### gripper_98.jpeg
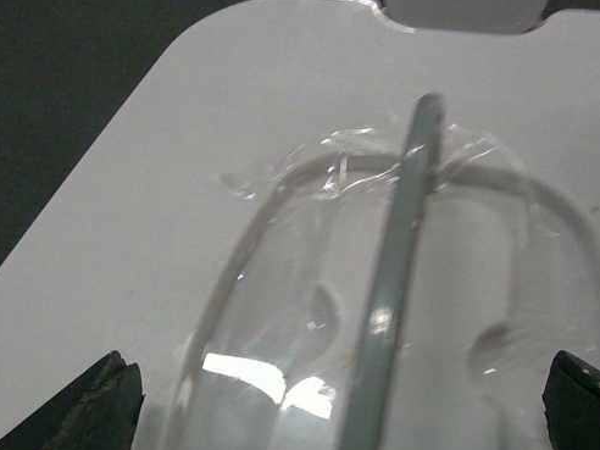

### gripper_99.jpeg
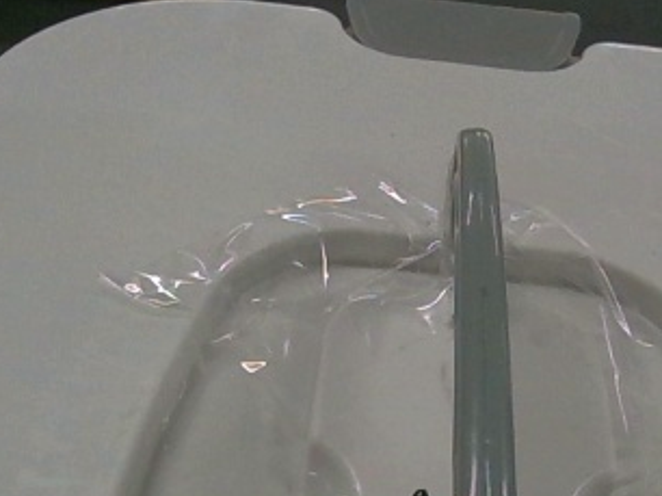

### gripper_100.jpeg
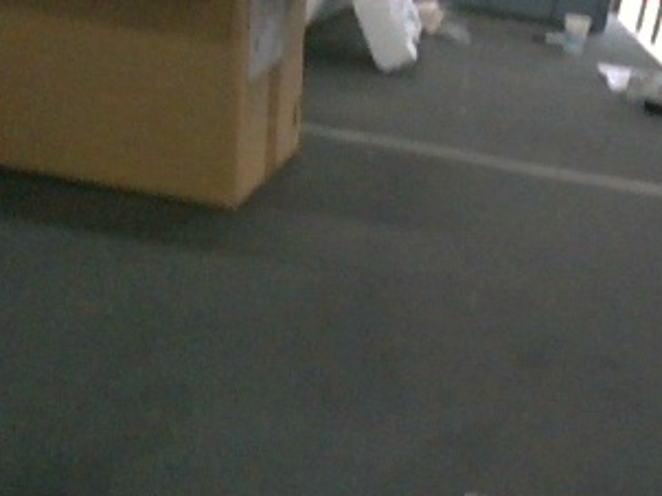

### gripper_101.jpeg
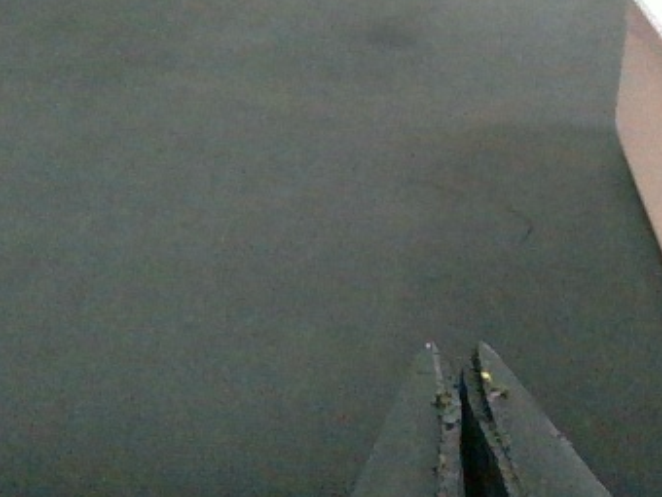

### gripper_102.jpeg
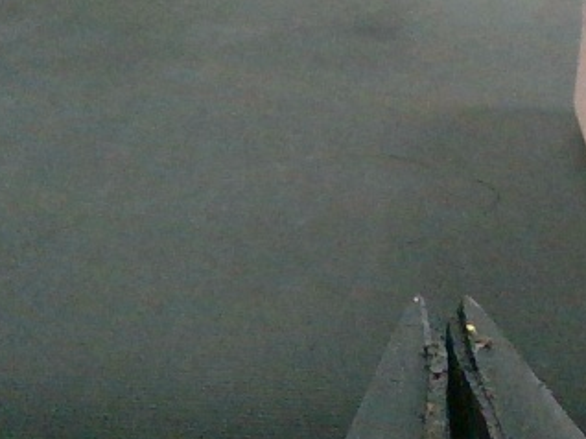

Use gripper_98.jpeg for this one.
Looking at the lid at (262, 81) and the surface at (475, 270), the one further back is the lid at (262, 81).
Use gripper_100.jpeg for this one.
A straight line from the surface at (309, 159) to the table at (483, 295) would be 413 mm long.
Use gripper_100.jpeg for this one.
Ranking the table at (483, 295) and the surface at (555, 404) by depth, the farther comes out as the table at (483, 295).
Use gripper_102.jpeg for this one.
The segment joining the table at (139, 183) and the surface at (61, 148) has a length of 89 mm.
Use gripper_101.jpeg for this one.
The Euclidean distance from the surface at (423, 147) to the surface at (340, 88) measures 124 mm.
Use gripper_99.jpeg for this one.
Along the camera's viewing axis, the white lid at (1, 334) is 151 mm out.
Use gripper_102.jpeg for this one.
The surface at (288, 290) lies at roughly 451 mm from the camera.
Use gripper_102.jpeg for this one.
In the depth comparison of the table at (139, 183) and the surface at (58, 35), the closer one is the table at (139, 183).
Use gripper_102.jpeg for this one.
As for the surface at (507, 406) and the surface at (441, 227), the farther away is the surface at (441, 227).
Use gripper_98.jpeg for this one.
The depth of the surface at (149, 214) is 151 mm.
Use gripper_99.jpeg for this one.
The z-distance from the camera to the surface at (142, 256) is 169 mm.
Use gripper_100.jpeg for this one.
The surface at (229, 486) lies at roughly 561 mm from the camera.
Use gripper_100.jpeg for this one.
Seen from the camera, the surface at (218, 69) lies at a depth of 936 mm.
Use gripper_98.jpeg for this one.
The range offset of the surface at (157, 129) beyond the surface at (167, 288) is 45 mm.
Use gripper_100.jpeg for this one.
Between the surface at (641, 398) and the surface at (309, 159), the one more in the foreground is the surface at (641, 398).
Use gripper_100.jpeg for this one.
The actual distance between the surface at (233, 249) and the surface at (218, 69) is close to 183 mm.
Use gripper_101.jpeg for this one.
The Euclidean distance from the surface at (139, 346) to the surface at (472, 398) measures 349 mm.
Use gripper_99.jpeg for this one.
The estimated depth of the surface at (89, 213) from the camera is 178 mm.
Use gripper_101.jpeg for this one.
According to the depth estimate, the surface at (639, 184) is 490 mm from the camera.
